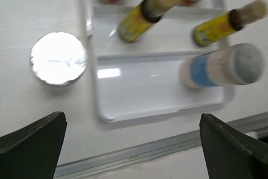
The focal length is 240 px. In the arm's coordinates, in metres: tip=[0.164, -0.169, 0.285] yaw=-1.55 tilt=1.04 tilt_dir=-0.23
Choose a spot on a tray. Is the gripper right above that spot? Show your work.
Tray: at (139, 82)
Spot straight below the gripper: (75, 116)
Offset right in the image ≈ 0.108 m
Offset up in the image ≈ 0.062 m
Image right, in the arm's axes = (cos(yaw), sin(yaw)) = (cos(-1.55), sin(-1.55)) = (0.021, -1.000)
Image up, in the arm's axes = (-sin(yaw), cos(yaw)) = (1.000, 0.021)
Move = offset right × image right + offset up × image up = 0.108 × (0.021, -1.000) + 0.062 × (1.000, 0.021) = (0.064, -0.107) m
New position = tip + move = (0.164, -0.169) + (0.064, -0.107) = (0.228, -0.276) m
Length of the move = √(0.064² + (-0.107)²) = 0.125 m
Lined up (within 0.02 m)? 0.125 ≥ 0.02, so no
